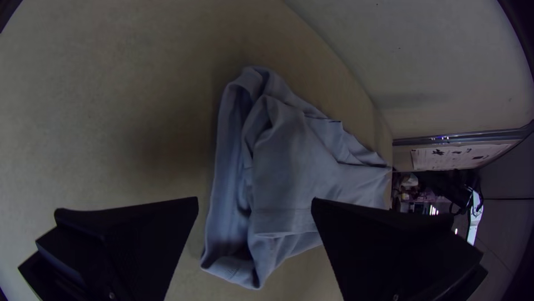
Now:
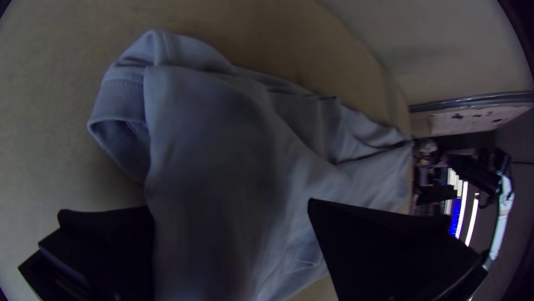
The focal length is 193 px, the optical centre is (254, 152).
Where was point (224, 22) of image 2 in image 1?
[288, 70]
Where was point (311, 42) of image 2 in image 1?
[327, 86]
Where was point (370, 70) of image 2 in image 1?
[363, 107]
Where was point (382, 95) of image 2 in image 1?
[370, 127]
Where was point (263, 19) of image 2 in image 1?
[305, 70]
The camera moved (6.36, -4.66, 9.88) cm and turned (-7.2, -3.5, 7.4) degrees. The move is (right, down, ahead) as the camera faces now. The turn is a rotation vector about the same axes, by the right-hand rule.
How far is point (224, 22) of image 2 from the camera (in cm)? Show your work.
In image 1: (288, 70)
Lens distortion: too large to triangulate
Depth by eye ≈ 11.6 cm
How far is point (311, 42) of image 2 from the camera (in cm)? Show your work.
In image 1: (327, 86)
Lens distortion: too large to triangulate
Depth by eye ≈ 17.4 cm
